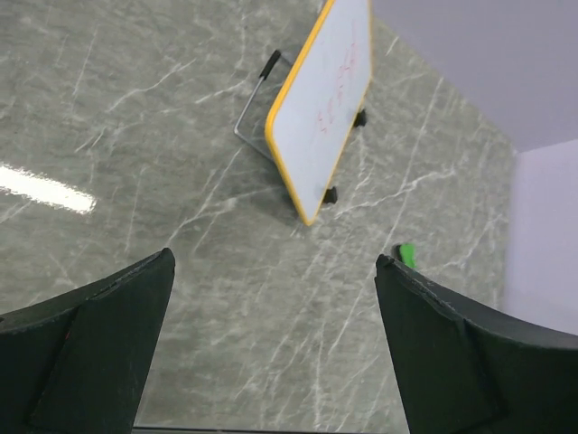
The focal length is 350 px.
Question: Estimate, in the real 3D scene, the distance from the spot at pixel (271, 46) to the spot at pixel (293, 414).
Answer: I get 51.6 cm.

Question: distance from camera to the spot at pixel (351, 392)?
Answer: It's roughly 53.3 cm from the lens.

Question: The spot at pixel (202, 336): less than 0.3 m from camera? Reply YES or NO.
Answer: NO

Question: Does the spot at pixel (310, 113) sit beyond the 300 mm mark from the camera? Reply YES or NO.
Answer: YES

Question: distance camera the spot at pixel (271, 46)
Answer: Roughly 51.1 cm.

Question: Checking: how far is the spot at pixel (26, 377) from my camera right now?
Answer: The spot at pixel (26, 377) sits about 6.8 cm away.

